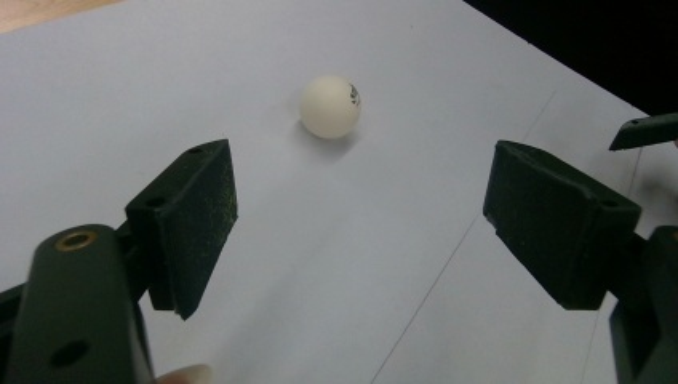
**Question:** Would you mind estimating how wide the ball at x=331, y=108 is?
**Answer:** 3.7cm

